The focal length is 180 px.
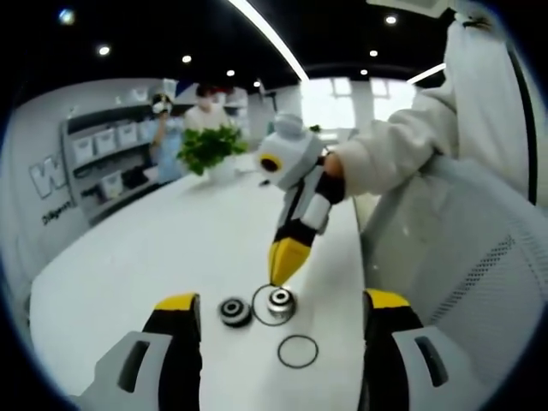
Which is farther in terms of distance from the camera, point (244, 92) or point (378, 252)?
point (244, 92)

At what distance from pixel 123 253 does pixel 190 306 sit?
1.572 ft

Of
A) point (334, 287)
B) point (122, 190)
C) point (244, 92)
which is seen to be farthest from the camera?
point (244, 92)

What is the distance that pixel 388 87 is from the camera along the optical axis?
11.084ft

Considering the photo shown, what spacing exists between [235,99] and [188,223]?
4452mm

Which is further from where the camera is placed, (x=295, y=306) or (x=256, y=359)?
(x=295, y=306)

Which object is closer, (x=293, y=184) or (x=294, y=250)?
(x=294, y=250)

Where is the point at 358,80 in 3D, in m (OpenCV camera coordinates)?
(2.126, -3.454, 3.600)

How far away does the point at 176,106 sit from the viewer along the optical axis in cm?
226.6

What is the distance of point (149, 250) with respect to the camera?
14.77 inches

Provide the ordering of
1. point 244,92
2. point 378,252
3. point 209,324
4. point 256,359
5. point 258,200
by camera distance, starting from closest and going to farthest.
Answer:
point 256,359, point 209,324, point 378,252, point 258,200, point 244,92

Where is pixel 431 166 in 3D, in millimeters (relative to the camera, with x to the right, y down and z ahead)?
(237, -68, 201)

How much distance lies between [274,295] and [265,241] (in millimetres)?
160

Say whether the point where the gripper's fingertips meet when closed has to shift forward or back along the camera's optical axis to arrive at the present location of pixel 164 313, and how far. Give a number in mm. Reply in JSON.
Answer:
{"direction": "back", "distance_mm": 44}

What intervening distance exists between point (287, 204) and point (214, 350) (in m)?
0.21

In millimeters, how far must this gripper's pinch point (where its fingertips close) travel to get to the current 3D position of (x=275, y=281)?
51

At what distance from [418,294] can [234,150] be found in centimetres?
86.0

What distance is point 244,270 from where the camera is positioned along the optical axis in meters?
0.29

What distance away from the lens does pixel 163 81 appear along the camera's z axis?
176.1 centimetres

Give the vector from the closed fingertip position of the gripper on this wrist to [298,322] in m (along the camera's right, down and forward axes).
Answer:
(0.021, 0.078, 0.077)

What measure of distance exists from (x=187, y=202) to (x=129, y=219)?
0.30m

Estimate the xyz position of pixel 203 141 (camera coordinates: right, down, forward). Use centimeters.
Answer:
(-34.7, -31.9, 75.1)

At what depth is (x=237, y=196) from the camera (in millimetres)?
649

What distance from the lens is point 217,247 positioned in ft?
1.20

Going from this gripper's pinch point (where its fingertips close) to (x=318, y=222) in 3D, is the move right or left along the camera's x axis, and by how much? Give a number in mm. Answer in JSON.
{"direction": "right", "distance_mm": 35}

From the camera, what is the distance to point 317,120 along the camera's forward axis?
14.088ft

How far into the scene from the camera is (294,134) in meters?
0.20
